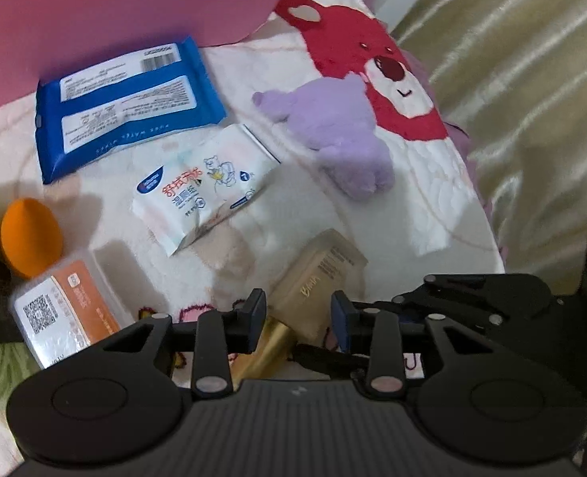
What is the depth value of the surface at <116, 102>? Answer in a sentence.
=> The surface at <116, 102> lies at roughly 15.3cm from the camera.
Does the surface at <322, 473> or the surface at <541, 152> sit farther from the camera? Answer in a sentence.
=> Looking at the surface at <322, 473> and the surface at <541, 152>, the one further back is the surface at <541, 152>.
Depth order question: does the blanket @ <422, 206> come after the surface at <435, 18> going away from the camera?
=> no
